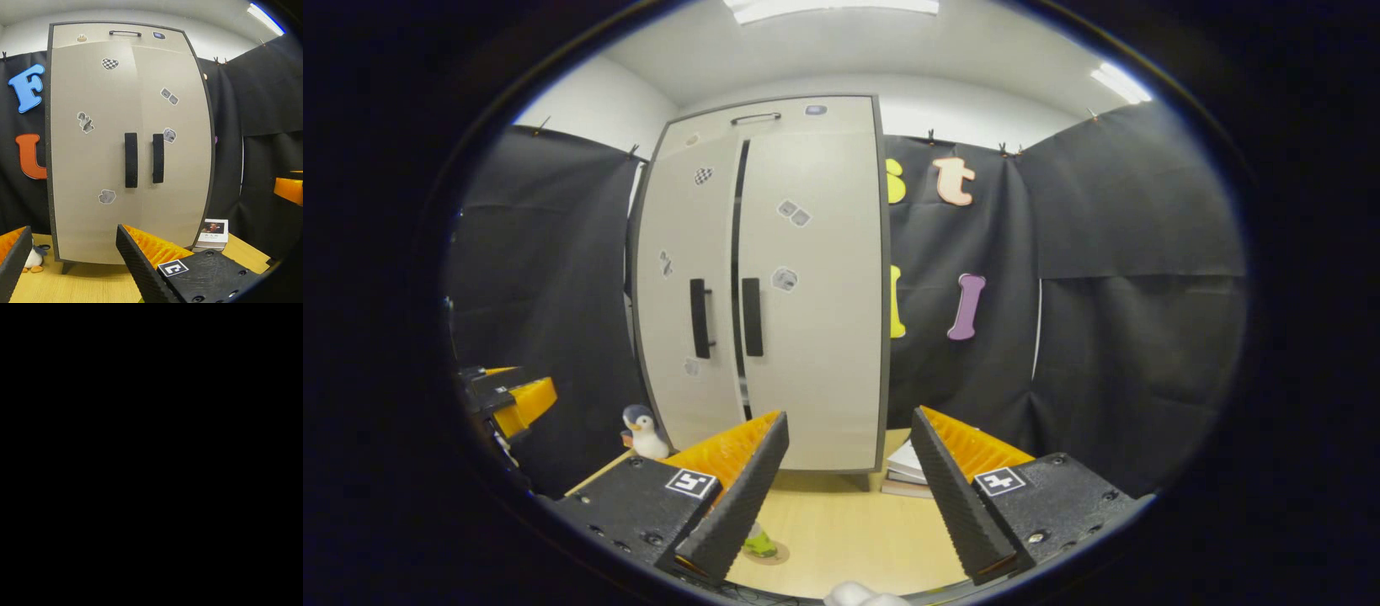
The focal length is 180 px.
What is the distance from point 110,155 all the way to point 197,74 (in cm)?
42.7

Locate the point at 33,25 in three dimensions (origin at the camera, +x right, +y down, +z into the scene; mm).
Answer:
(-1092, -1721, 1131)

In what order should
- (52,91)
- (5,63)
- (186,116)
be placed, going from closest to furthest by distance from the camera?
1. (52,91)
2. (186,116)
3. (5,63)

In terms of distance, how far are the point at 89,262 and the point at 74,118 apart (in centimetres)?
52.4

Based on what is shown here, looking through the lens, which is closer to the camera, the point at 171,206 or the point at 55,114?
the point at 55,114

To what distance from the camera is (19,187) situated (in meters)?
0.818

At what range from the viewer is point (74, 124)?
15.93 inches

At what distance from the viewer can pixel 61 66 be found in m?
0.392

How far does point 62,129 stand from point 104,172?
171 mm

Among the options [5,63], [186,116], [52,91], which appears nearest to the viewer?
[52,91]

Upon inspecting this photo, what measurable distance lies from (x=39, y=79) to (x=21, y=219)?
3.656 feet

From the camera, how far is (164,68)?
485mm

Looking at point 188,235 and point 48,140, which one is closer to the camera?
point 48,140

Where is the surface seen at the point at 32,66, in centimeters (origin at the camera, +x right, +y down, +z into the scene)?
(-71.7, -67.4, 81.0)

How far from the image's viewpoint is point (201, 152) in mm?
537

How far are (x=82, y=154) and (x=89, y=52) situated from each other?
0.340 meters

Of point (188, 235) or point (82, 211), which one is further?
point (188, 235)

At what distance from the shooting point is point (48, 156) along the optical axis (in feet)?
1.293

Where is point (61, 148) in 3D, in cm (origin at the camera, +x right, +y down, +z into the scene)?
(-23.2, -1.0, 40.0)

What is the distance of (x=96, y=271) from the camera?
1.713 feet

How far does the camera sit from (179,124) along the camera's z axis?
50.3cm

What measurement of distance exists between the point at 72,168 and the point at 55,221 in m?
0.200

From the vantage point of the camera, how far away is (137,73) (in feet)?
1.482
